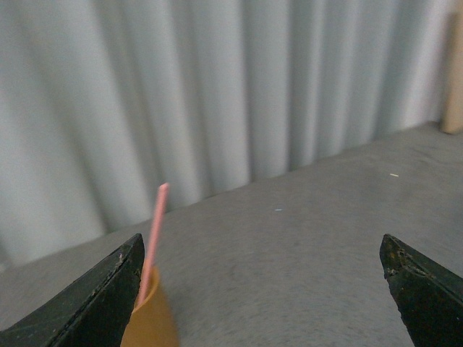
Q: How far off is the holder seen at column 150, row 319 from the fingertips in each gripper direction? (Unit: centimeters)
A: left: 9.4 cm, down: 21.1 cm and forward: 10.9 cm
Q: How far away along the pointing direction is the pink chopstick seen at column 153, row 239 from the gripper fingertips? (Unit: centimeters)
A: 15.2 cm
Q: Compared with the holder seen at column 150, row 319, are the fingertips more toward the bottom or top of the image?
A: top
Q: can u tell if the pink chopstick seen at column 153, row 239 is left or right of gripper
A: left
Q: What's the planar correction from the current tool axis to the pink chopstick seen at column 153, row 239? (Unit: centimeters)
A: left: 9.0 cm and down: 13.8 cm
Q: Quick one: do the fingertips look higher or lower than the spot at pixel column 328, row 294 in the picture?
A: higher
